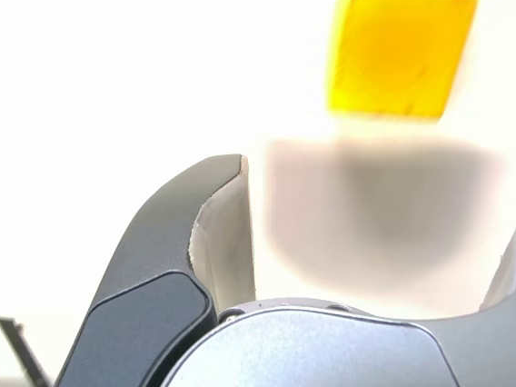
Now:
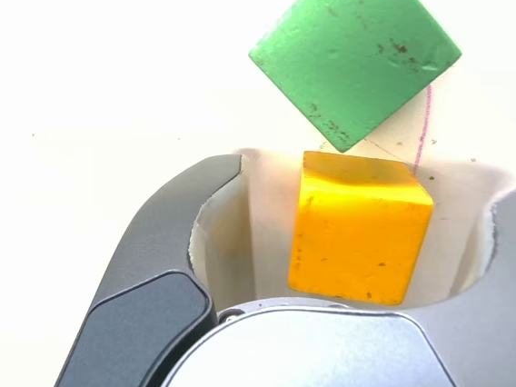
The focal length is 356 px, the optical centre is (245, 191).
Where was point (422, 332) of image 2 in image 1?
on the gripper
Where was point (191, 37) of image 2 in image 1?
out of view
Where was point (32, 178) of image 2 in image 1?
[60, 48]
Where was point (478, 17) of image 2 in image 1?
out of view
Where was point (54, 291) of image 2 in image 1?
[85, 175]
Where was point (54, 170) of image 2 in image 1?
[82, 36]
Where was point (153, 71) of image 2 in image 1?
out of view
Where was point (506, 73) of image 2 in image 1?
out of view
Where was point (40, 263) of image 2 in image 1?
[70, 146]
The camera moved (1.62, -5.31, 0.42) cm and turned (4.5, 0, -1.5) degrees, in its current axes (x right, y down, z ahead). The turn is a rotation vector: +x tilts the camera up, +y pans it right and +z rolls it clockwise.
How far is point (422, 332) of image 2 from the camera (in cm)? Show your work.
In image 1: it moves with the camera, so can't triangulate
Depth ≈ 5.5 cm
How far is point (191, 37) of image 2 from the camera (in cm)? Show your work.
In image 1: out of view, so can't triangulate
Depth ≈ 13.7 cm
